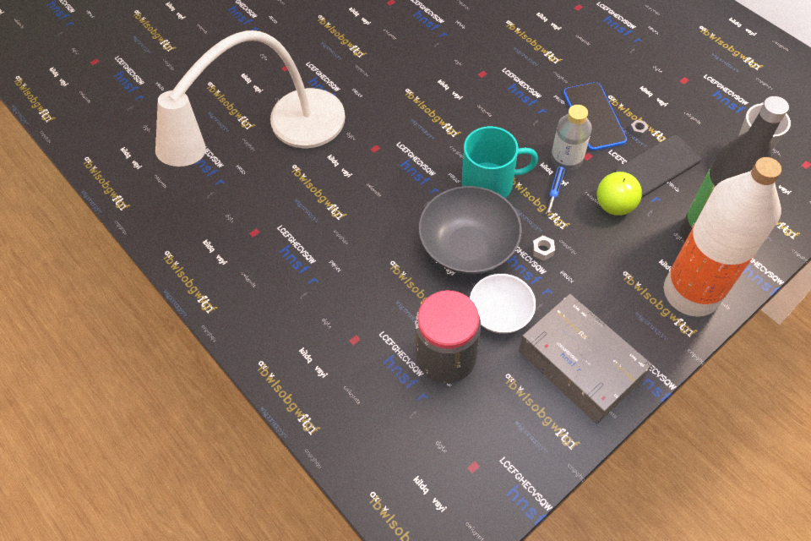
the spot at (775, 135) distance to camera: 1.22 m
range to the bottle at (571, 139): 1.26 m
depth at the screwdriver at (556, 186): 1.30 m
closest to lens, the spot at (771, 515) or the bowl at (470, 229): The bowl at (470, 229)
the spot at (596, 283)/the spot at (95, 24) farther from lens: The spot at (95, 24)
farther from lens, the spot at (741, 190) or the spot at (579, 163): The spot at (579, 163)
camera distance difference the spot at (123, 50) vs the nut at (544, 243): 0.25 m
